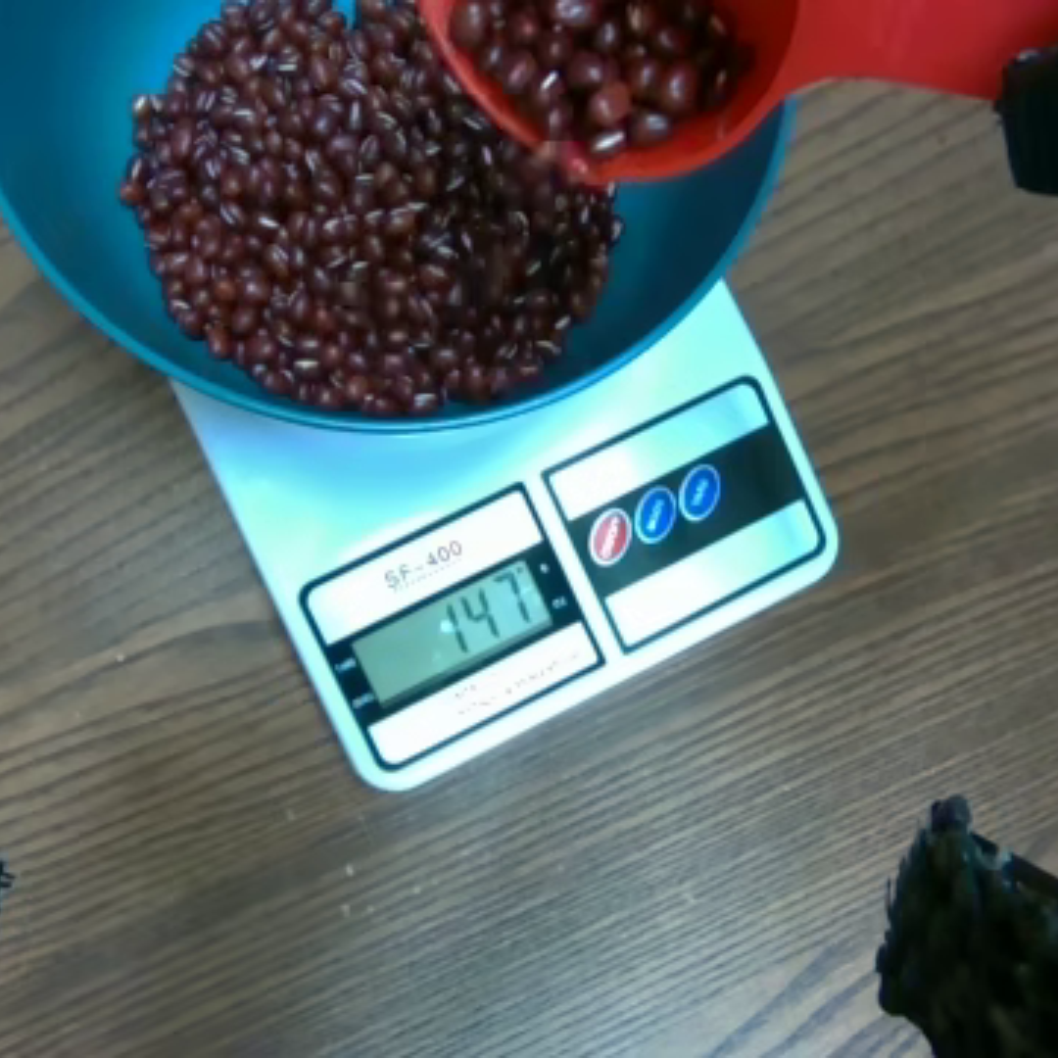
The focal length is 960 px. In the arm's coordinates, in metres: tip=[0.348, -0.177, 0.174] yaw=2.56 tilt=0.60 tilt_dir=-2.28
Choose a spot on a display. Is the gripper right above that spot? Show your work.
Display: at (459, 630)
Spot straight below the gripper: (401, 740)
Error right in the picture ≈ 0.015 m
Error up in the picture ≈ 0.029 m
Picture right, in the arm's axes = (cos(yaw), sin(yaw)) = (cos(2.56), sin(2.56)) = (-0.836, 0.549)
Picture up, in the arm's axes = (-sin(yaw), cos(yaw)) = (-0.549, -0.836)
Move = error right * picture right + error up * picture up = 0.015 * (-0.836, 0.549) + 0.029 * (-0.549, -0.836) = (-0.028, -0.016) m
Goal = tip + move = (0.348, -0.177) + (-0.028, -0.016) = (0.320, -0.193) m
Distance to move = sqrt((-0.028)^2 + (-0.016)^2) = 0.032 m
Lined up (within 0.02 m)? 0.032 >= 0.02, so no
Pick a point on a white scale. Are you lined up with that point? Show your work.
White scale: at (498, 559)
Spot straight below the gripper: (401, 740)
Error right in the picture ≈ 0.025 m
Error up in the picture ≈ 0.049 m
Picture right, in the arm's axes = (cos(yaw), sin(yaw)) = (cos(2.56), sin(2.56)) = (-0.836, 0.549)
Picture up, in the arm's axes = (-sin(yaw), cos(yaw)) = (-0.549, -0.836)
Move = error right * picture right + error up * picture up = 0.025 * (-0.836, 0.549) + 0.049 * (-0.549, -0.836) = (-0.048, -0.027) m
Goal = tip + move = (0.348, -0.177) + (-0.048, -0.027) = (0.300, -0.204) m
Distance to move = sqrt((-0.048)^2 + (-0.027)^2) = 0.055 m
Lined up (within 0.02 m)? 0.055 >= 0.02, so no
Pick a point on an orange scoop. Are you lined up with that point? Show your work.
Orange scoop: at (941, 45)
Spot straight below the gripper: (401, 740)
Error right in the picture ≈ 0.060 m
Error up in the picture ≈ 0.096 m
Picture right, in the arm's axes = (cos(yaw), sin(yaw)) = (cos(2.56), sin(2.56)) = (-0.836, 0.549)
Picture up, in the arm's axes = (-sin(yaw), cos(yaw)) = (-0.549, -0.836)
Move = error right * picture right + error up * picture up = 0.060 * (-0.836, 0.549) + 0.096 * (-0.549, -0.836) = (-0.103, -0.047) m
Goal = tip + move = (0.348, -0.177) + (-0.103, -0.047) = (0.245, -0.224) m
Distance to move = sqrt((-0.103)^2 + (-0.047)^2) = 0.113 m
Lined up (within 0.02 m)? 0.113 >= 0.02, so no
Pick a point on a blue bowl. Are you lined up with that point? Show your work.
Blue bowl: at (54, 60)
Spot straight below the gripper: (401, 740)
Error right in the picture ≈ -0.081 m
Error up in the picture ≈ 0.153 m
Picture right, in the arm's axes = (cos(yaw), sin(yaw)) = (cos(2.56), sin(2.56)) = (-0.836, 0.549)
Picture up, in the arm's axes = (-sin(yaw), cos(yaw)) = (-0.549, -0.836)
Move = error right * picture right + error up * picture up = -0.081 * (-0.836, 0.549) + 0.153 * (-0.549, -0.836) = (-0.016, -0.172) m
Goal = tip + move = (0.348, -0.177) + (-0.016, -0.172) = (0.332, -0.349) m
Distance to move = sqrt((-0.016)^2 + (-0.172)^2) = 0.173 m
Lined up (within 0.02 m)? 0.173 >= 0.02, so no
